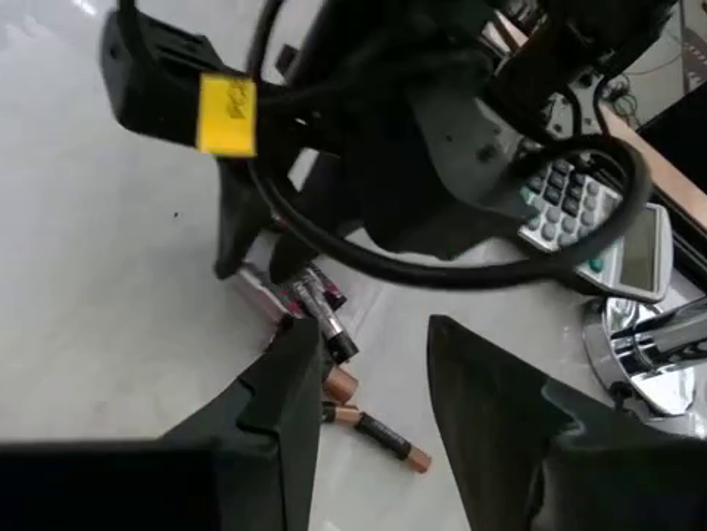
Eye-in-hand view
(1) How far into the scene is point (31, 247), counting from the camera in meters? Use a full sentence.
Solution: The distance from the camera to point (31, 247) is 0.199 m.
(2) Find the distance between point (249, 341) and the camera. Report lengths in meters. Use a full sentence.
Solution: From the lens, point (249, 341) is about 0.229 m away.
(3) Point (184, 375) vs point (575, 295): is the first one nearer the camera?
Solution: yes
(4) Okay, point (233, 437) versus point (463, 313): which one's closer to the camera? Use a full sentence.
Solution: Comparing how far point (233, 437) and point (463, 313) are from the camera, the nearer is point (233, 437).
(5) What is the distance between the camera and point (399, 43) in meters? Use a full sentence.
Solution: The depth of point (399, 43) is 0.151 m.
(6) What's the length of the vector from point (184, 375) to point (233, 437) in meters? Use a full sentence.
Solution: The Euclidean distance from point (184, 375) to point (233, 437) measures 0.163 m.
